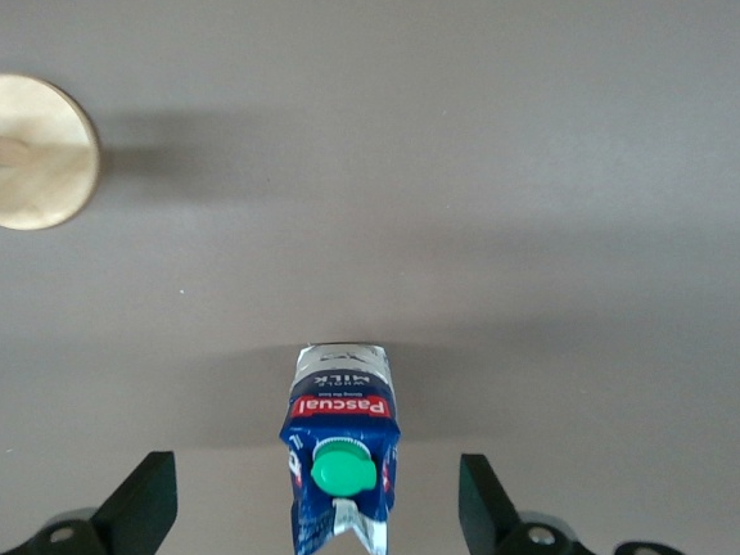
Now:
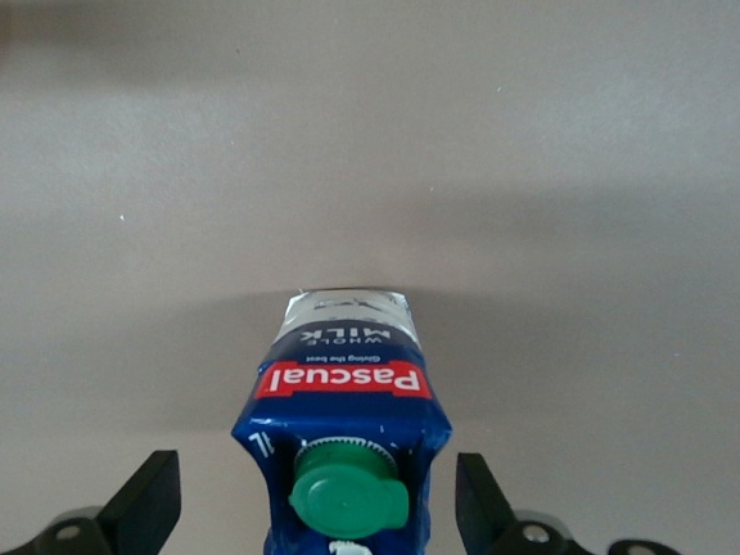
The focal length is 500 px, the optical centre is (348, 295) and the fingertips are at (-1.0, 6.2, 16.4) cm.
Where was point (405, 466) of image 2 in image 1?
[374, 454]
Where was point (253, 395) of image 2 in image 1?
[289, 415]
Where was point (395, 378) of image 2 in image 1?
[370, 405]
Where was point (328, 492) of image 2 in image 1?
[332, 469]
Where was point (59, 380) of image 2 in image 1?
[128, 409]
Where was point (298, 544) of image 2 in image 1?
[314, 499]
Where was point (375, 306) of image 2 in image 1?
[361, 358]
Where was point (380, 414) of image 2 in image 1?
[361, 425]
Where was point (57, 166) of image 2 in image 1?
[137, 255]
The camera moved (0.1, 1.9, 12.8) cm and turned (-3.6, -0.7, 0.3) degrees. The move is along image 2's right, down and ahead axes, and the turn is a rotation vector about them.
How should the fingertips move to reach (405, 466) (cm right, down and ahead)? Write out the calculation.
Same point in image 1: (374, 454)
Lens distortion: small
With the camera's turn undone = (374, 454) rotated by (3.6, 0.7, -0.3) degrees = (380, 420)
Disparity in y = 420 - 466 = -46 px
Pixels from centre = 420 - 295 = 125 px
Depth = (focal length * move down - pixels from centre * move ahead) / disparity = (500 * 1.9 - 125 * 12.8) / (-46) = (950 - 1600) / (-46) = -650 / (-46) = 14.1 cm
Right of the camera = (x - centre x) * depth / focal length = (405 - 348) * 14.1 / 500 = 1.6 cm
Down from the camera = (y - centre y) * depth / focal length = (466 - 295) * 14.1 / 500 = 4.8 cm
Offset = (right, down, depth) - fingertips = (1.6, 4.8, 14.1) - (-1.0, 6.2, 16.4) = (2.6, -1.4, -2.3) cm
If I closed now, would that point be between the fingertips? maybe
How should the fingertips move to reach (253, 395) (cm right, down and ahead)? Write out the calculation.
Same point in image 1: (289, 415)
Lens distortion: small
With the camera's turn undone = (289, 415) rotated by (3.6, 0.7, -0.3) degrees = (296, 382)
Disparity in x = 296 - 253 = 43 px
Pixels from centre = 296 - 348 = -52 px
Depth = (focal length * move right - pixels from centre * move ahead) / disparity = (500 * 0.1 - (-52) * 12.8) / 43 = (50 - (-665.6)) / 43 = 715.6 / 43 = 16.6 cm
Right of the camera = (x - centre x) * depth / focal length = (253 - 348) * 16.6 / 500 = -3.2 cm
Down from the camera = (y - centre y) * depth / focal length = (395 - 295) * 16.6 / 500 = 3.3 cm
Offset = (right, down, depth) - fingertips = (-3.2, 3.3, 16.6) - (-1.0, 6.2, 16.4) = (-2.2, -2.9, 0.2) cm
If I closed now, would that point be between the fingertips? no
